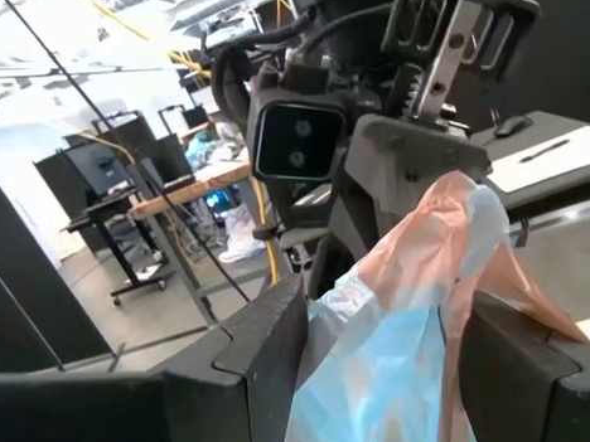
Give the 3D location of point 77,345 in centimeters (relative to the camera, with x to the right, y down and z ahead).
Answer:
(-160.8, 93.2, 320.8)

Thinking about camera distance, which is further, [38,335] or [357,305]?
[38,335]

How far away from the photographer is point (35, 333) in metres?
3.200

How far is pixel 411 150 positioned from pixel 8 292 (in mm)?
3635

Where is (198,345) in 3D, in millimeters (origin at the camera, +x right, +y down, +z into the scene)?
(-16, 21, 69)

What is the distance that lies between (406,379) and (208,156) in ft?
8.237

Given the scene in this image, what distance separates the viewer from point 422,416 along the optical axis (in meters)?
0.089

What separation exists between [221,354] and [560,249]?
7.756 ft

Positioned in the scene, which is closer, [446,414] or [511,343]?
[511,343]

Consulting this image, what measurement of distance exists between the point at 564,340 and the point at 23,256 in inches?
138.12

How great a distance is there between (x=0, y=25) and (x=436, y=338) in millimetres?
5711

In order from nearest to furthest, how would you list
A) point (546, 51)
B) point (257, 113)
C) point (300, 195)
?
point (257, 113), point (300, 195), point (546, 51)

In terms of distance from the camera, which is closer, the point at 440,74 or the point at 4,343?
the point at 440,74

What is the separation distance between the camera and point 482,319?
0.252 ft

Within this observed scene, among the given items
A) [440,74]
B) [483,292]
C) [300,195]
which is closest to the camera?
[483,292]

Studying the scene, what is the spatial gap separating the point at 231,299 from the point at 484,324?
10.366ft

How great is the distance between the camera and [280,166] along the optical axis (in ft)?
0.713

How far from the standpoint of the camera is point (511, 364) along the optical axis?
0.218 feet

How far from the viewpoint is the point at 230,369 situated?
0.200 ft

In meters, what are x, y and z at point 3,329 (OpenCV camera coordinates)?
(-2.128, 0.798, 3.218)

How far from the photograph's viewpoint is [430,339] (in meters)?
0.088

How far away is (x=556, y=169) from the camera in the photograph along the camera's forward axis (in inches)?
30.34

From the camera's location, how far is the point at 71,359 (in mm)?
3250
